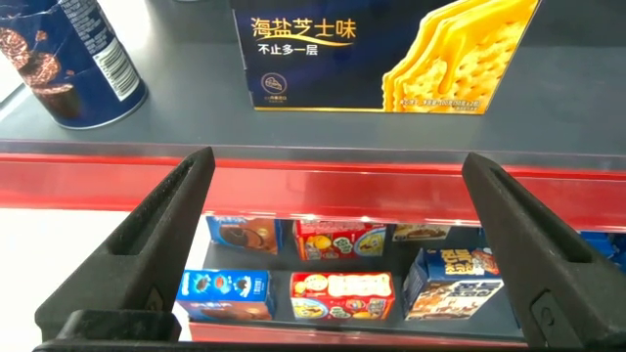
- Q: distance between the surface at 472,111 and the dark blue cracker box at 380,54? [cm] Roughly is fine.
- Around 8 centimeters.
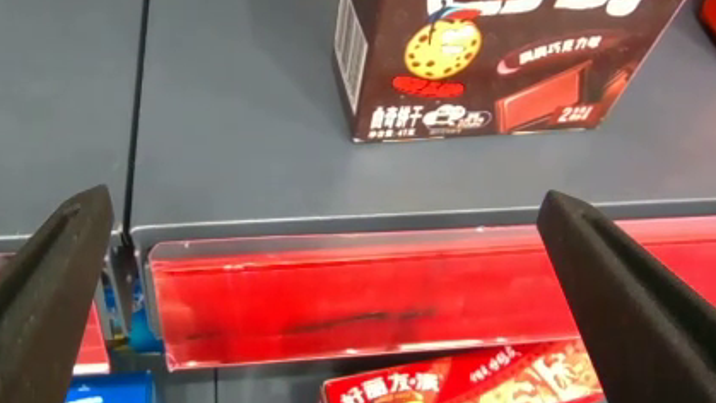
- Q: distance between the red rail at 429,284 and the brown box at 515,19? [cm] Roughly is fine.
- Around 8 centimeters.
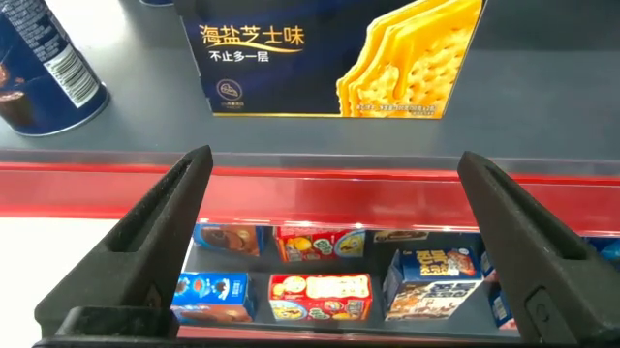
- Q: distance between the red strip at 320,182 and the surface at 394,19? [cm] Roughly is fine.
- Around 9 centimeters.
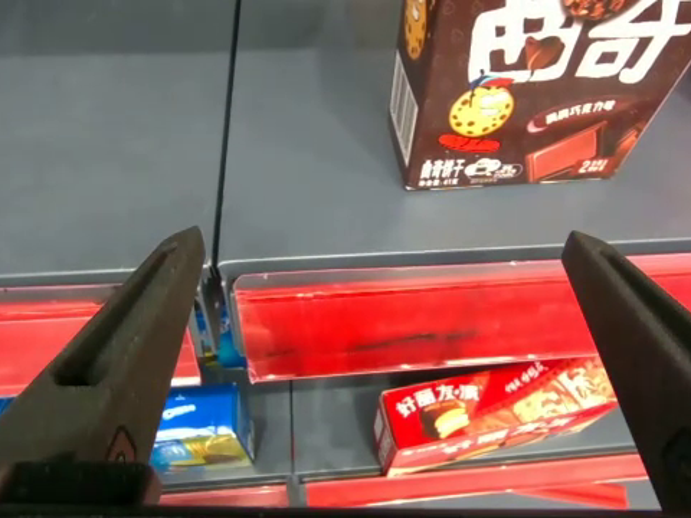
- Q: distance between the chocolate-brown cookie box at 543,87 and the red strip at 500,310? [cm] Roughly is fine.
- Around 8 centimeters.
